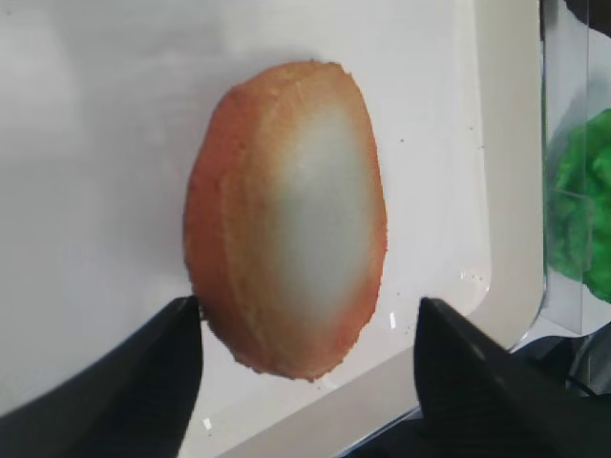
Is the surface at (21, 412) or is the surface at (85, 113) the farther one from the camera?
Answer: surface at (85, 113)
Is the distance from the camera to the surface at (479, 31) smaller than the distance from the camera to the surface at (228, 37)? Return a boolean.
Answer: False
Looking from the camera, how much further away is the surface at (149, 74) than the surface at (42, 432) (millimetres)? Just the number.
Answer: 80
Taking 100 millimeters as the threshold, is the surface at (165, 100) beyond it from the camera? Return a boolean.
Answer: True
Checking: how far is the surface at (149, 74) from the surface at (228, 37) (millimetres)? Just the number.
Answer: 27
